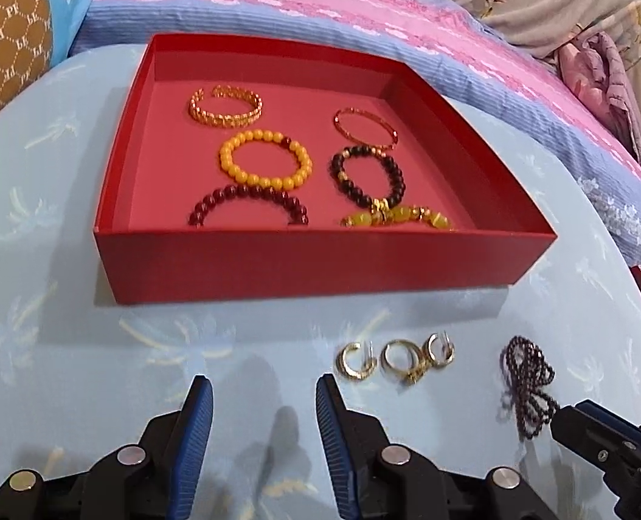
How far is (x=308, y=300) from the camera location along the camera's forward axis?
181mm

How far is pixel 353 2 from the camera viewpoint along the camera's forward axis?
2.017 ft

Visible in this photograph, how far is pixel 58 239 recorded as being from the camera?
16.3 cm

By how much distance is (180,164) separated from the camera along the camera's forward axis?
219 mm

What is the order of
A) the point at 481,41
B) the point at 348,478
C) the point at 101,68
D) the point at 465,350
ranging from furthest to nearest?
the point at 481,41
the point at 101,68
the point at 465,350
the point at 348,478

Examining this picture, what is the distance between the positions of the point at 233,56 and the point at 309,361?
27.0cm

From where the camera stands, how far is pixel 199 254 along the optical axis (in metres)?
0.135

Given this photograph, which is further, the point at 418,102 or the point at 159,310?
the point at 418,102

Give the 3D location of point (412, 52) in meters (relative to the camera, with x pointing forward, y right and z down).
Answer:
(0.448, 0.134, -0.284)

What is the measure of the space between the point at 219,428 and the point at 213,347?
36mm

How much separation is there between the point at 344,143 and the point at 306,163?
0.188 feet

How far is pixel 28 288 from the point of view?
13.9cm

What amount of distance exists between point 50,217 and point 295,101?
8.75 inches

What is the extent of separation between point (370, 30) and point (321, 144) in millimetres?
321

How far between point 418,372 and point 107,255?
147 mm

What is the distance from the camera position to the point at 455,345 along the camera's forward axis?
0.623 feet

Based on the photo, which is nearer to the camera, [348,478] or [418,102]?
[348,478]

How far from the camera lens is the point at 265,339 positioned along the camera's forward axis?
0.162 metres

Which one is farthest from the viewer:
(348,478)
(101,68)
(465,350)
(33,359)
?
(101,68)

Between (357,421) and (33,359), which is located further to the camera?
(33,359)

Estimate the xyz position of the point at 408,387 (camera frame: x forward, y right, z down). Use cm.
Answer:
(16.7, 4.3, 5.9)

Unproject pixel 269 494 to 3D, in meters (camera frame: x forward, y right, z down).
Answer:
(0.121, -0.016, 0.089)

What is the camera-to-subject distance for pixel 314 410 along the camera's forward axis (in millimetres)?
148
